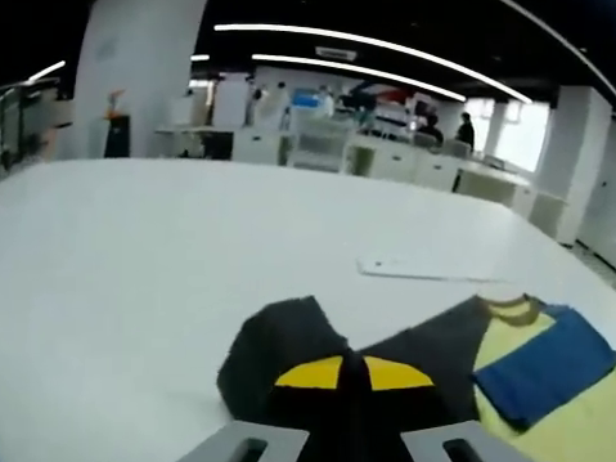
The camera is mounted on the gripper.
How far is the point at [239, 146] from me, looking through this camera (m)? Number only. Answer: 2.14
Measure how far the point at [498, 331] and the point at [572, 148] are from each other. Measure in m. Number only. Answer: 4.31
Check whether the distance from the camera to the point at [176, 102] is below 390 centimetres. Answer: yep
